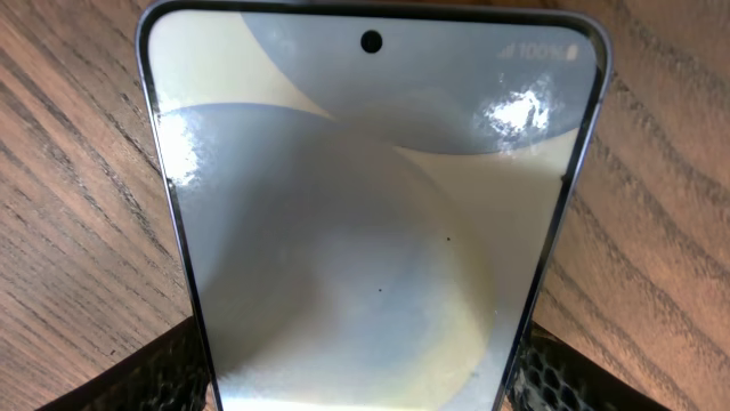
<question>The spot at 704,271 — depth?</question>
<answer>around 86 mm</answer>
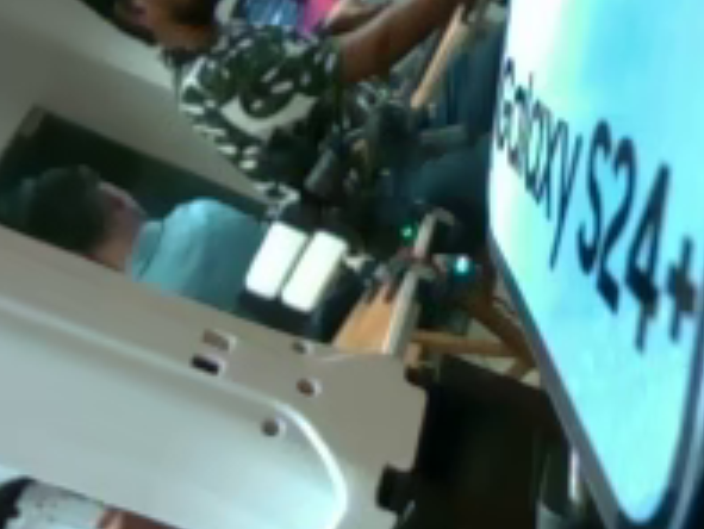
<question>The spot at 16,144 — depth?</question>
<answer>around 4039 mm</answer>
